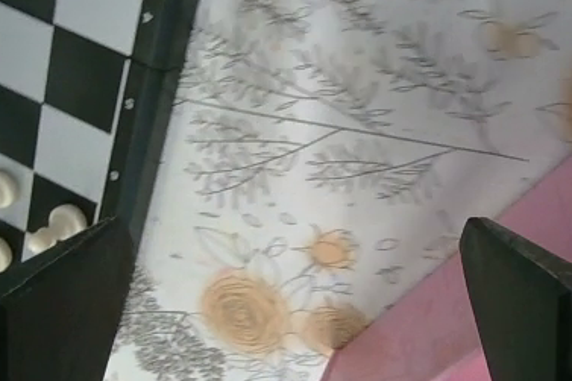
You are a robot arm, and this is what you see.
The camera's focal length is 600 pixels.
Query: When the white pawn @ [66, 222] is dragged toward the photo's centre, which side of it leads, left or right?
Result: right
Query: Which gripper side, left or right, should face the white pawn for a sideways push, as the camera sees it?
Result: left
